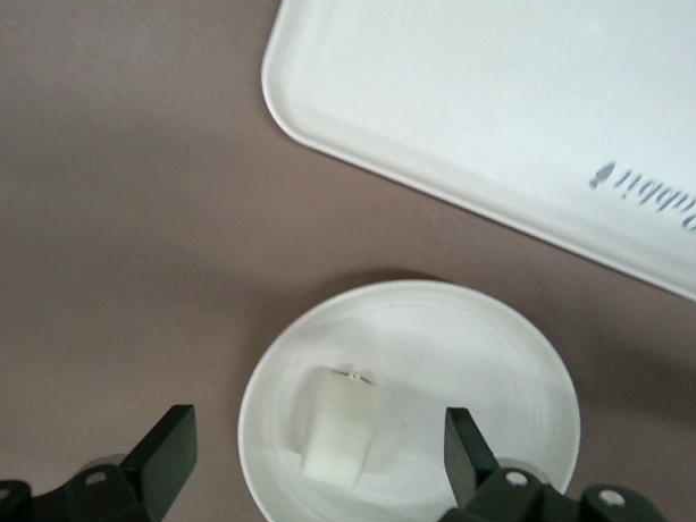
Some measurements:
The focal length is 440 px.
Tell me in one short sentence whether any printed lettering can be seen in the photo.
Yes, there is grey lettering printed on the white tray.

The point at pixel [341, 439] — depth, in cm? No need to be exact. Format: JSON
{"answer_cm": 25}

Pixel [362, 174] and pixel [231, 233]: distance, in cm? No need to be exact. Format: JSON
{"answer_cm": 8}

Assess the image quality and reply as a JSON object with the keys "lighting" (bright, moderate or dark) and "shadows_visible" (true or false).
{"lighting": "moderate", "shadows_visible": true}

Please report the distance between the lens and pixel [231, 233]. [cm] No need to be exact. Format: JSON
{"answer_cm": 25}

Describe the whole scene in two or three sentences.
A round white plate holding a small off-white, roughly cylindrical object sits on a brownish surface. Part of a white tray with rounded corners and grey printing is at the upper right. Two black gripper fingers reach in from the bottom edge.

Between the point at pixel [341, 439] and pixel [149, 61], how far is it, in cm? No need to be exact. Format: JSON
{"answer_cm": 23}

